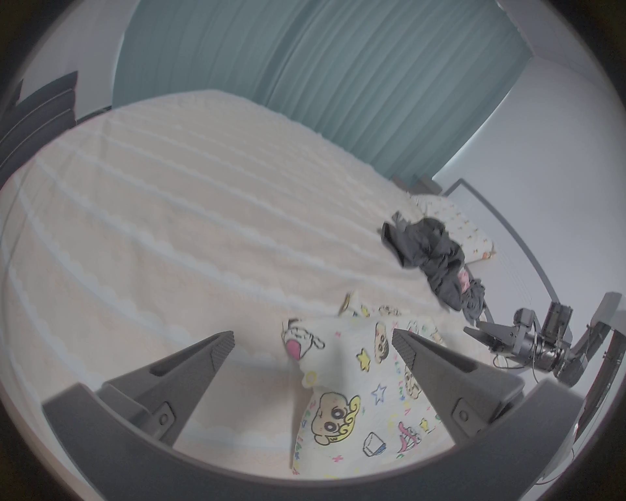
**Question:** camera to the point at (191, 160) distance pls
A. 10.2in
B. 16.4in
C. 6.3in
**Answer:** A

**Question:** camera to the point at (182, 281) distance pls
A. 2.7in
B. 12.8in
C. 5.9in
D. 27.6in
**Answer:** C

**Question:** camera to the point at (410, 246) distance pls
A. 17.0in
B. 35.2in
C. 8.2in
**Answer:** A

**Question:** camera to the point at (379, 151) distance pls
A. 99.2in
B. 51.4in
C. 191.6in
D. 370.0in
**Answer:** B

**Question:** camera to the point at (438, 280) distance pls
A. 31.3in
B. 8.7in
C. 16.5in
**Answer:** C

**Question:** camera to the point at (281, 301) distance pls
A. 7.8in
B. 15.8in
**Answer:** A

